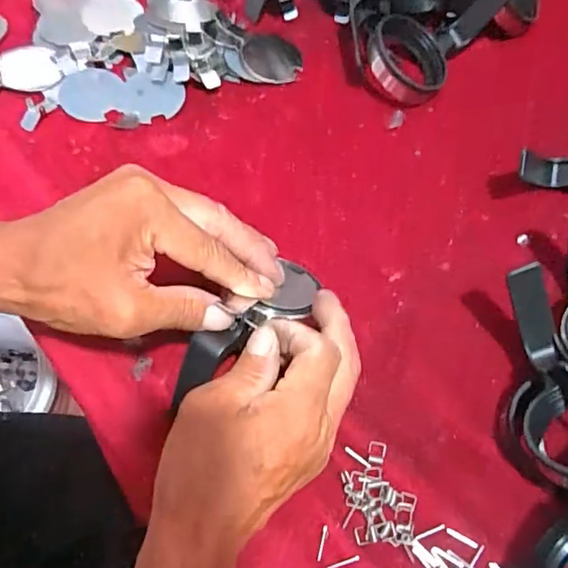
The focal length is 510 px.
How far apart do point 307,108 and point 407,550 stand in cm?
37.3

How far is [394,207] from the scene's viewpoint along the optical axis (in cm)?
42.5

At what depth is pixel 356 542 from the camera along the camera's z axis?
11.19 inches

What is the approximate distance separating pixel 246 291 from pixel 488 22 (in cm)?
36.4

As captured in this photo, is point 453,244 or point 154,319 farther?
point 453,244

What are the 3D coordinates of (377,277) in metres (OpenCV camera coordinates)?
(0.071, -0.003, 0.387)

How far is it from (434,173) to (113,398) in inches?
12.26

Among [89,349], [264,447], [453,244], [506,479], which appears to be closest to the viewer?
[264,447]

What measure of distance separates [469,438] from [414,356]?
67 millimetres

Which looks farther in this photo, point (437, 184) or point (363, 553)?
point (437, 184)

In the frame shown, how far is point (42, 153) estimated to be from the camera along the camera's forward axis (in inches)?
17.84

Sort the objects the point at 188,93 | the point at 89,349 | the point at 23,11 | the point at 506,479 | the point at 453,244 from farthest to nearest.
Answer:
the point at 23,11
the point at 188,93
the point at 453,244
the point at 89,349
the point at 506,479

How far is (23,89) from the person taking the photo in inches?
19.00

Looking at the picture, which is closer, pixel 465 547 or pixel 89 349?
pixel 465 547

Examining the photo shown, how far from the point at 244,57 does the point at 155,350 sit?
0.956 feet

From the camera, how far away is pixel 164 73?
1.582 ft

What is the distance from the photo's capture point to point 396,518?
0.951 feet

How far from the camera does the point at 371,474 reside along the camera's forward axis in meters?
0.30

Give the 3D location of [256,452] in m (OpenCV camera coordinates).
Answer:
(-0.014, 0.084, 0.242)

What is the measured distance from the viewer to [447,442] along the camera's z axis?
0.32 m

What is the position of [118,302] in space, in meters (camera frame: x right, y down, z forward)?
(-0.084, 0.011, 0.261)

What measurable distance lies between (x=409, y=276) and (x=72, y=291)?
0.788 feet

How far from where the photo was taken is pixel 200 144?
455 mm
